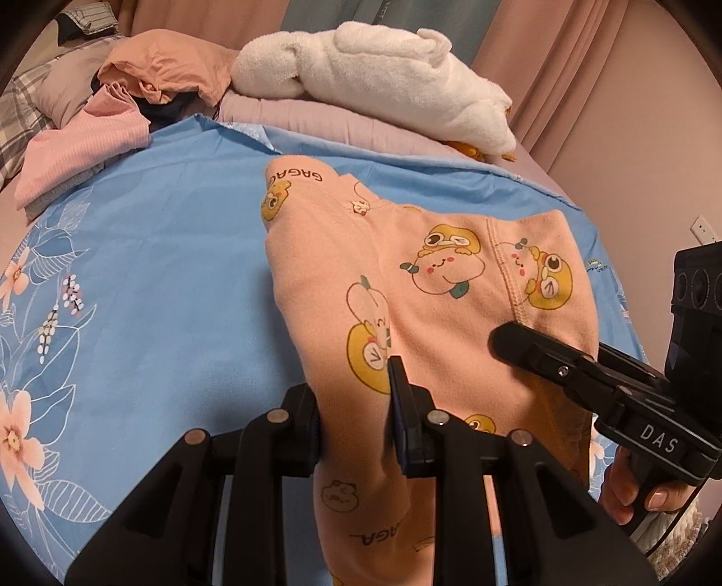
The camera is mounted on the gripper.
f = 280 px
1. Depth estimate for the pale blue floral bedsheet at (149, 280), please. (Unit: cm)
19.8 centimeters.
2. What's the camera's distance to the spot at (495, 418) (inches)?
4.5 inches.
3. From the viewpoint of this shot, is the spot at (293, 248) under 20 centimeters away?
Yes.
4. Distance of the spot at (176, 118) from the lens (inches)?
13.0 inches.
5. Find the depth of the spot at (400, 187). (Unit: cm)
41.2 centimeters.
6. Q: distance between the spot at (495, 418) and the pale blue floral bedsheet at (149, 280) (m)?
0.281 meters.
